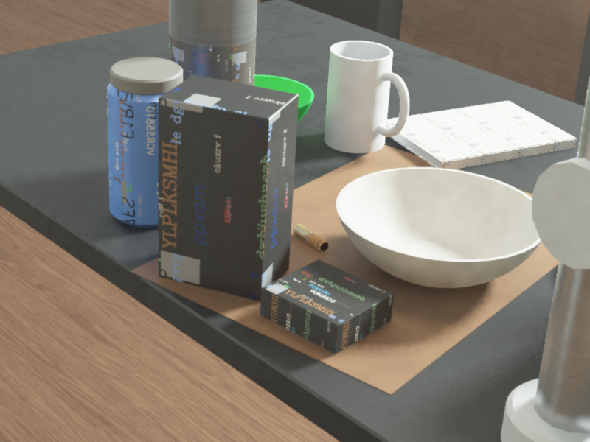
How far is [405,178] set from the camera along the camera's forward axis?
3.710ft

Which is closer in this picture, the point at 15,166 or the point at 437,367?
the point at 437,367

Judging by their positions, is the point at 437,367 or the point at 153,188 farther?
the point at 153,188

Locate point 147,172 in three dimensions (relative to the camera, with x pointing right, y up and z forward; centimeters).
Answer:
(-13.8, 4.5, 108.0)

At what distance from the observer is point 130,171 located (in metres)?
1.081

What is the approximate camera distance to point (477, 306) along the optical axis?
1010 mm

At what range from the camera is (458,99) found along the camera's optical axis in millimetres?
1475

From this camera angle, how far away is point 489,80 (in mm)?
1548

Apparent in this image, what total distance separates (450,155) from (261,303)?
393 mm

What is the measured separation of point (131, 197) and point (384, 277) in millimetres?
252

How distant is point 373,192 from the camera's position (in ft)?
3.656

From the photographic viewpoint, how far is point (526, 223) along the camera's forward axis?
3.531 feet

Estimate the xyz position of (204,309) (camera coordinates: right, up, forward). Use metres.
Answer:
(-0.077, -0.076, 0.982)

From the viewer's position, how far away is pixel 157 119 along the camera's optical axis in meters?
1.058

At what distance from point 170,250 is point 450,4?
4.257m

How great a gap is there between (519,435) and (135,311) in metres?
1.911

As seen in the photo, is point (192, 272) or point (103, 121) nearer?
point (192, 272)
